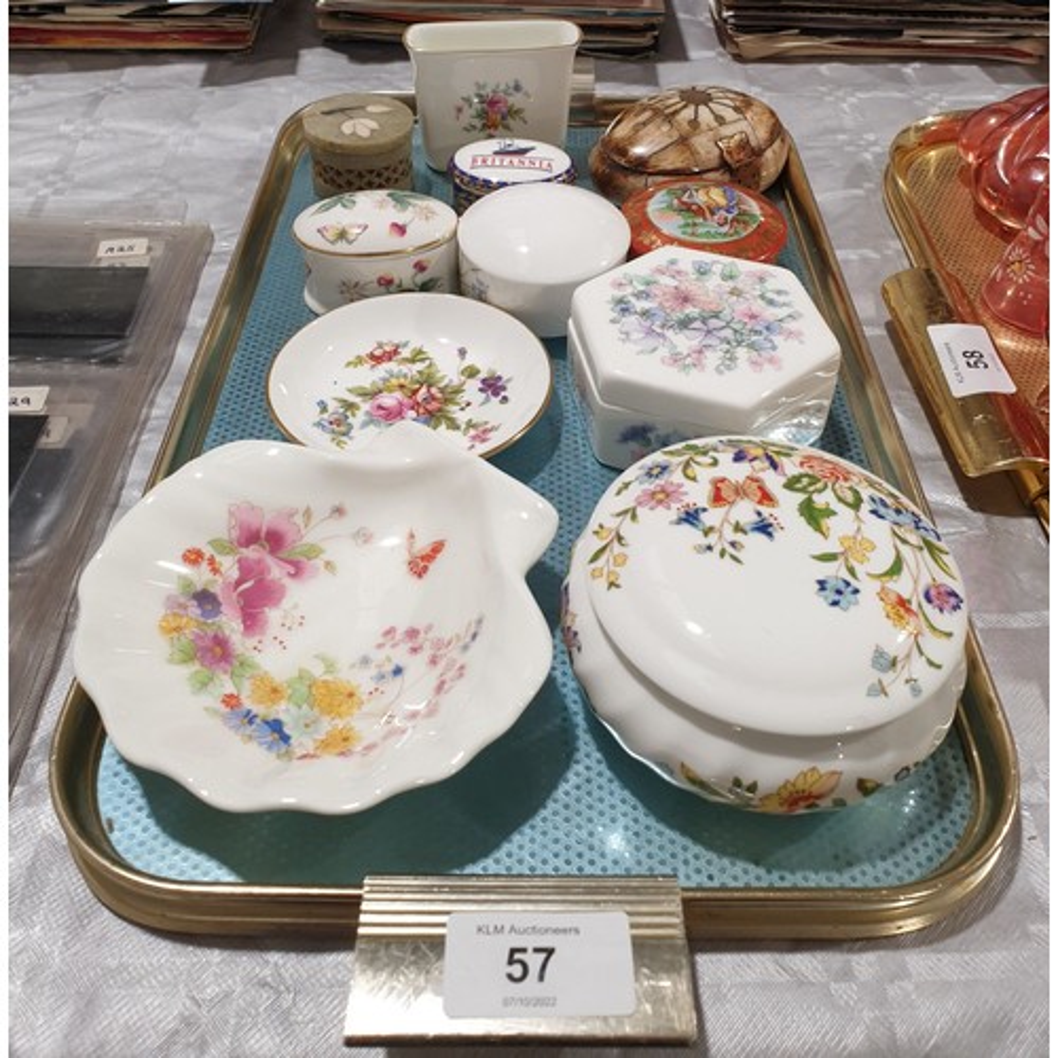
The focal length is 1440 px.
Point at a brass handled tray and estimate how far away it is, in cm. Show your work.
Location: (559, 735)
Edge pixels: (77, 692), (1016, 803)
Size in pixels = sqrt((1016 - 77)^2 + (803 - 692)^2) = 946 px
Physical size: about 30.3 cm
Distance from the camera = focal length * physical size / size in pixels = 1440 * 30.3 / 946 = 46.1 cm
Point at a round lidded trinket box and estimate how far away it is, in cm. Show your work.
Location: (767, 625)
Edge pixels: (580, 536), (953, 714)
Size in pixels = sqrt((953 - 580)^2 + (714 - 536)^2) = 413 px
Physical size: about 12.6 cm
Distance from the camera = focal length * physical size / size in pixels = 1440 * 12.6 / 413 = 43.9 cm
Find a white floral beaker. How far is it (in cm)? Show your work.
Location: (491, 81)
Edge pixels: (415, 96), (572, 66)
Size in pixels = sqrt((572 - 415)^2 + (96 - 66)^2) = 160 px
Physical size: about 7.5 cm
Distance from the camera = focal length * physical size / size in pixels = 1440 * 7.5 / 160 = 67.5 cm
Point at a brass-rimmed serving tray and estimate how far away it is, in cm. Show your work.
Location: (644, 794)
Edge pixels: (77, 692), (1008, 735)
Size in pixels = sqrt((1008 - 77)^2 + (735 - 692)^2) = 932 px
Physical size: about 29.3 cm
Distance from the camera = focal length * physical size / size in pixels = 1440 * 29.3 / 932 = 45.3 cm
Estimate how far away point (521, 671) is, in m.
0.43
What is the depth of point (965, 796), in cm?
46.9
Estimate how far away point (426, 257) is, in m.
0.60
